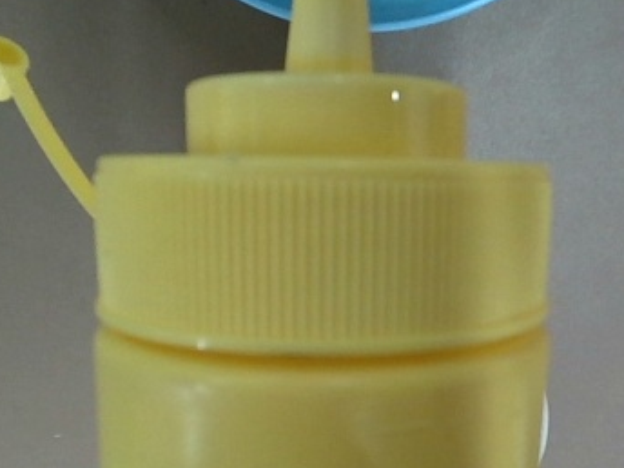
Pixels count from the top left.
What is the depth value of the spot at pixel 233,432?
7.0 cm

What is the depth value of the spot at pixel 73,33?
29.6 cm

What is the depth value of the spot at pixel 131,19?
29.2 cm

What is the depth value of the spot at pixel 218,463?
7.1 cm

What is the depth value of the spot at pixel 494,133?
29.1 cm

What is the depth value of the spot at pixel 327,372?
7.0 cm

